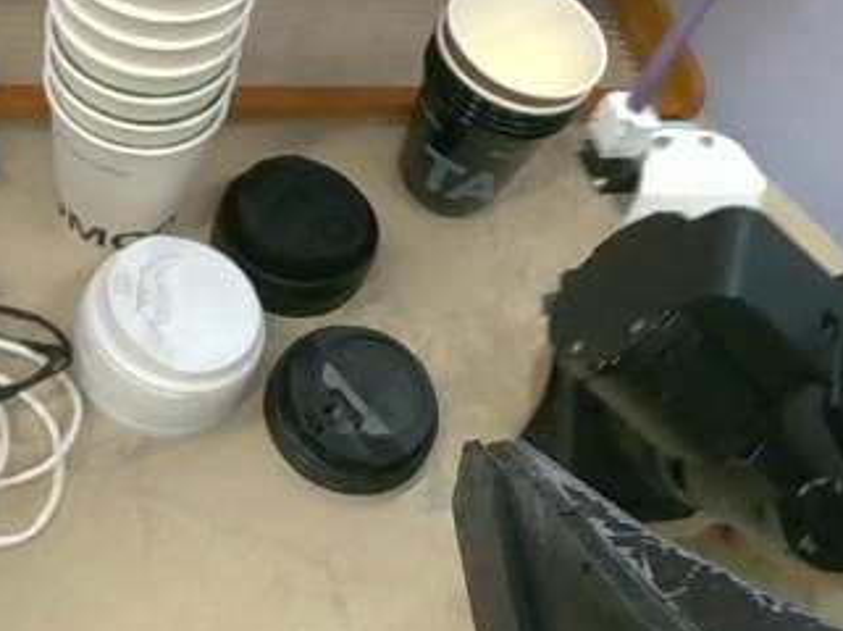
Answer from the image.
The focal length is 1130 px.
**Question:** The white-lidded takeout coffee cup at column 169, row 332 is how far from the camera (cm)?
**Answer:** Approximately 53.7 centimeters.

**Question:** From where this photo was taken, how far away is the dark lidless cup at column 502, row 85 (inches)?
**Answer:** Depth: 22.4 inches.

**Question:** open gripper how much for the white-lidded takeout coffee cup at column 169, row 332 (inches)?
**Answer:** 3.6 inches

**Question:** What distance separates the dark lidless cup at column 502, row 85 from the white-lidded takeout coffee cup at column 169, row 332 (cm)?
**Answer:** 20.7 centimeters or so.

